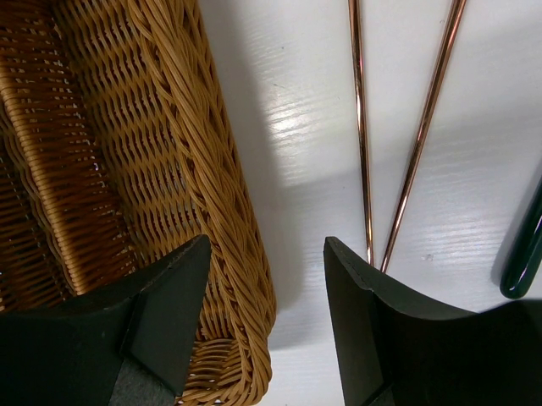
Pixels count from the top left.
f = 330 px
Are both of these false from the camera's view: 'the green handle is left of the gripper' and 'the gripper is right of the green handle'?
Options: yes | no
yes
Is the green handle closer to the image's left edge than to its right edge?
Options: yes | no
no
